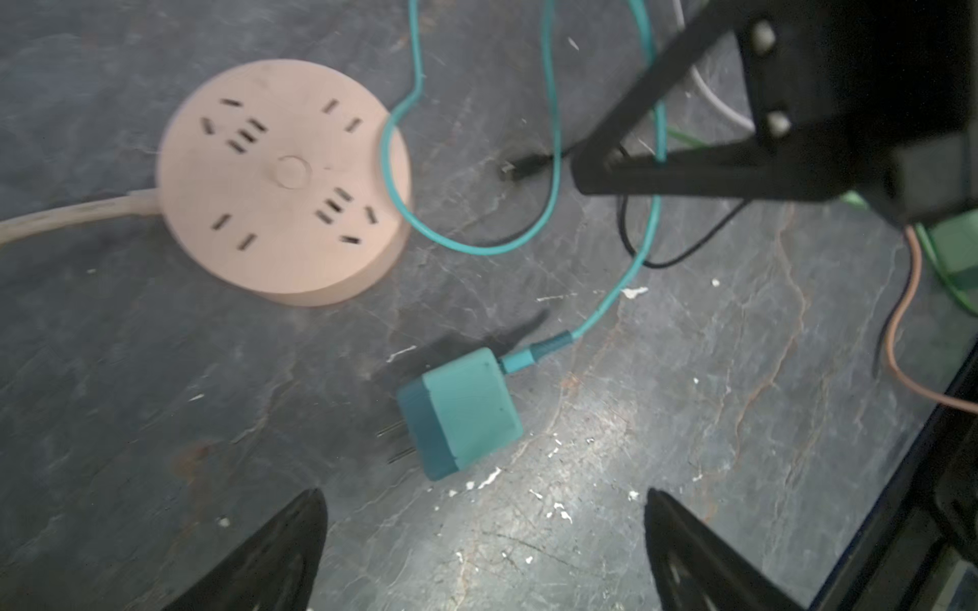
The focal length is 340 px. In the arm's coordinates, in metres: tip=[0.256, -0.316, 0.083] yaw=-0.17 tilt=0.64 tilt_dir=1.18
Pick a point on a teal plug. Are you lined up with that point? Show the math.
Teal plug: pixel (456, 404)
Spot straight below the gripper: (463, 461)
Error right in the image ≈ -0.003 m
Error up in the image ≈ 0.022 m
Image right, in the arm's axes = (cos(yaw), sin(yaw)) = (cos(-0.17), sin(-0.17)) = (0.986, -0.169)
Image up, in the arm's axes = (-sin(yaw), cos(yaw)) = (0.169, 0.986)
Move = error right × image right + error up × image up = -0.003 × (0.986, -0.169) + 0.022 × (0.169, 0.986) = (0.001, 0.022) m
New position = tip + move = (0.256, -0.316) + (0.001, 0.022) = (0.257, -0.294) m
Length of the move = √(0.001² + 0.022²) = 0.022 m
Lined up (within 0.02 m)? 0.022 ≥ 0.02, so no
